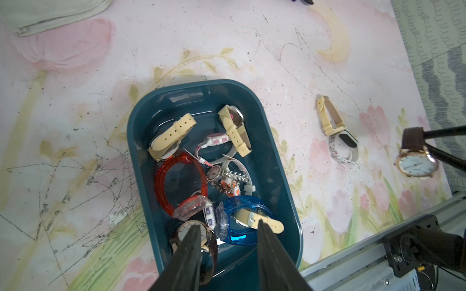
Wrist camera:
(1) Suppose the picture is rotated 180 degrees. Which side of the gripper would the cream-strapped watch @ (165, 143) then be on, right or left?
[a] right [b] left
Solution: [a] right
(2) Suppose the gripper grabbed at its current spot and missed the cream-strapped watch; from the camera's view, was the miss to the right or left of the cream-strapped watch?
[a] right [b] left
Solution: [a] right
